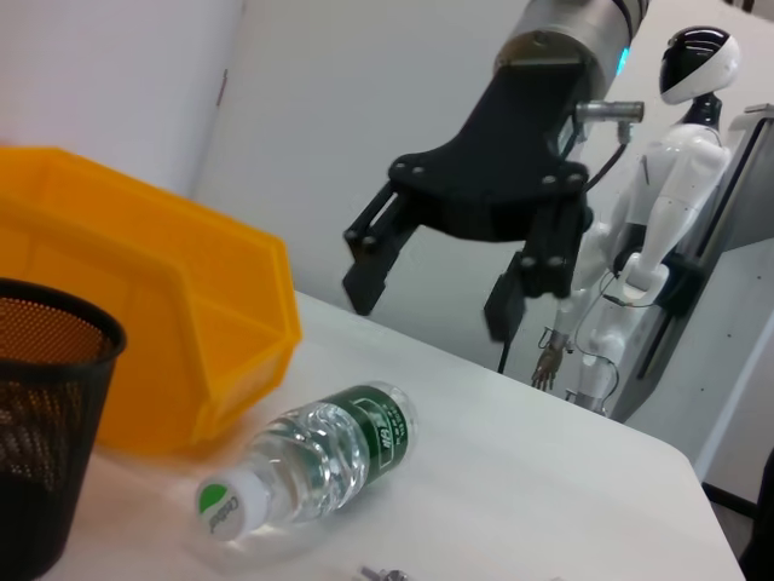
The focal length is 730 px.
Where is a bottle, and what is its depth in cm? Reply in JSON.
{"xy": [307, 466], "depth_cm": 37.8}
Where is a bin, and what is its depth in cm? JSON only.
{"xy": [144, 327], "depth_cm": 38.5}
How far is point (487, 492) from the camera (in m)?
0.524
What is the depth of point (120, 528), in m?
0.357
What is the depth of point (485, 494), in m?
0.519
